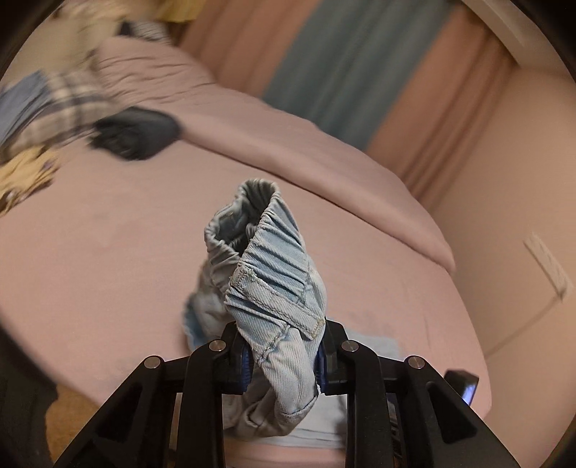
(1) How far apart, point to point, are the bed near (107, 252) and the spot at (378, 124)? Give it in centimeters.
Solution: Around 151.8 centimetres.
(2) Which is farther from the spot the photo was taken from, the spot at (409, 114) or the spot at (424, 164)?
Solution: The spot at (424, 164).
(3) please estimate depth for the bed near (107, 252)
Give it in centimeters.
Solution: Around 23.9 centimetres.
(4) Checking: how far is the spot at (345, 93) from my camera right now? Give it in centimeters.
Solution: Around 109.6 centimetres.
(5) Tell me how far into the scene the spot at (291, 84) sits, measured from the camera. Give it in centimeters.
Solution: Around 111.4 centimetres.
(6) How far away does the spot at (442, 249) sit from the point where this was shot? Give it in centimeters.
Solution: Around 76.4 centimetres.
